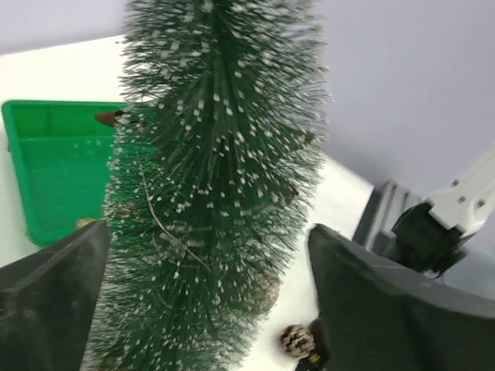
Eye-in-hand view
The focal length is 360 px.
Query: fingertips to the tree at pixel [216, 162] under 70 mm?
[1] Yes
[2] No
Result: [1]
